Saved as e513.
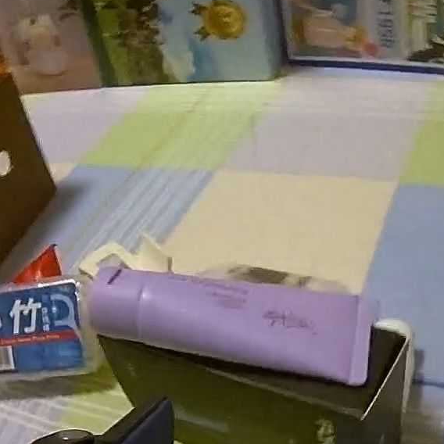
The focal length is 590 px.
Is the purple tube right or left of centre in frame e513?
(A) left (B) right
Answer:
B
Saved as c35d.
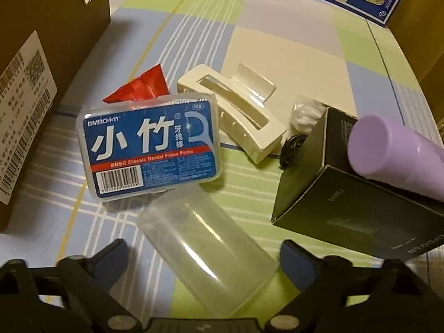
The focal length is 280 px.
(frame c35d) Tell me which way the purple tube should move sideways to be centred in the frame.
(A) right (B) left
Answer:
B
